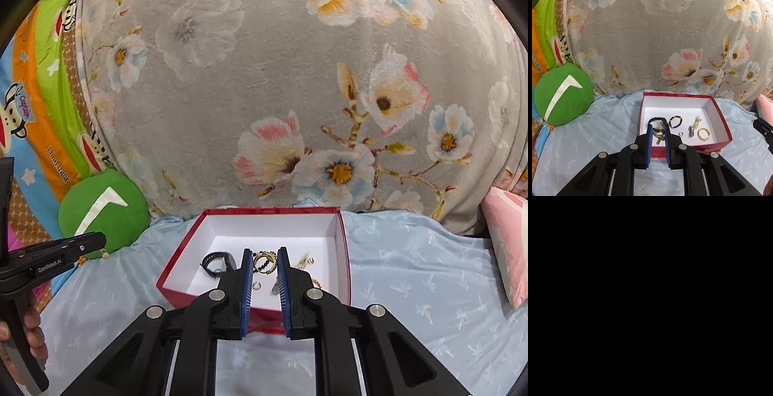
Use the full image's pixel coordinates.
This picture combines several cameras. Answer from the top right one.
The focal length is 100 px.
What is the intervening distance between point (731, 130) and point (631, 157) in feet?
1.878

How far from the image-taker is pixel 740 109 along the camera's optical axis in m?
0.497

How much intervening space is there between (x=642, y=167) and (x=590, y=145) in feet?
1.190

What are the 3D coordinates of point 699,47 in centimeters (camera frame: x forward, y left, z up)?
(36.5, -19.4, 21.2)

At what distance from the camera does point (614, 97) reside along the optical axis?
55.1 cm

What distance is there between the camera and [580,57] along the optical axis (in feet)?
1.311

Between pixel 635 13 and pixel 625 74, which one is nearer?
pixel 635 13

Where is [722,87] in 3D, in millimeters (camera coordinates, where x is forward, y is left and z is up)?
(525, -420, 64)

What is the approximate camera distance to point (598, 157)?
0.191 ft

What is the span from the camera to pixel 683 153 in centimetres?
6.8

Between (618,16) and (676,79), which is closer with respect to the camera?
(618,16)

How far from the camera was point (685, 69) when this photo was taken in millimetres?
452

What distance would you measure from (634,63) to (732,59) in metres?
0.486

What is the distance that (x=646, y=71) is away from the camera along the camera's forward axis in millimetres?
462

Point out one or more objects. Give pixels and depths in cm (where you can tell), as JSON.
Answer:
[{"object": "tiny gold hoop", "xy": [681, 133]}, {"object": "gold bangle", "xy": [704, 134]}, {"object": "gold earring", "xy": [658, 133]}, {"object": "pale blue bed sheet", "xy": [591, 133], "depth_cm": 35.8}, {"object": "green round cushion", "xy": [563, 94]}, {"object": "silver-and-gold clip", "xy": [694, 127], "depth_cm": 41.0}]

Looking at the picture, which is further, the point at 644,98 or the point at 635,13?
the point at 644,98

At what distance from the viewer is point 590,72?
0.465 m

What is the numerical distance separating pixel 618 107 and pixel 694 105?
14.52 inches
